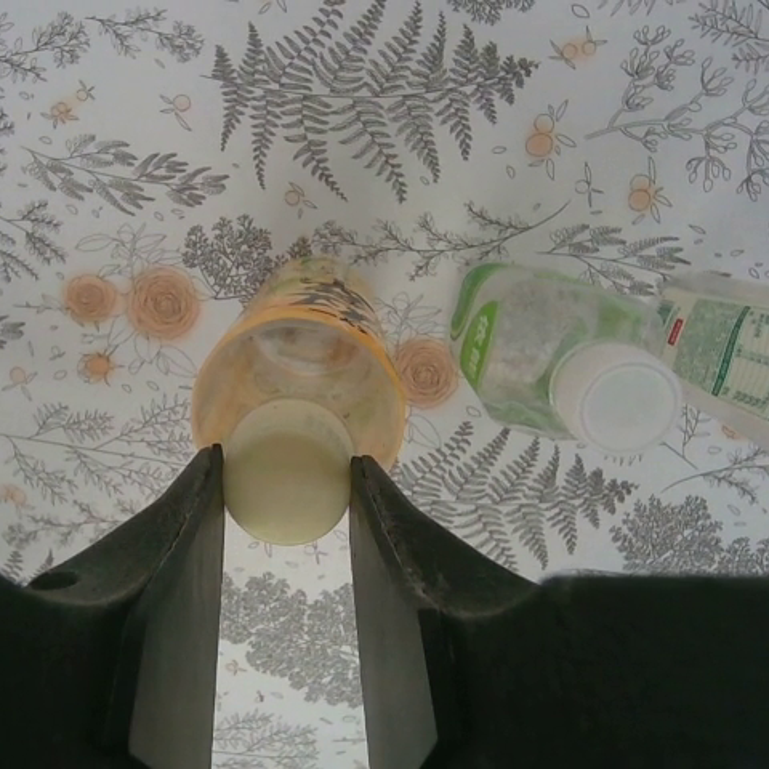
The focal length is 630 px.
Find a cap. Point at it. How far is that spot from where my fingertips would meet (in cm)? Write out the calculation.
Where the fingertips would meet: at (290, 463), depth ≈ 14.9 cm
Cap: at (287, 476), depth ≈ 13.6 cm
Ahead = object depth − fingertip depth = 13.6 − 14.9 = -1.3 cm
Right of the fingertips ≈ 0.0 cm
Down from the fingertips ≈ 0.1 cm
Total distance = √(ahead² + right² + down²) = √((-1.3)² + 0.0² + 0.1²) = 1.3 cm
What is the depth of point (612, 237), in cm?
32.0
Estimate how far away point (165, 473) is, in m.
0.374
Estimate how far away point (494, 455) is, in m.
0.354
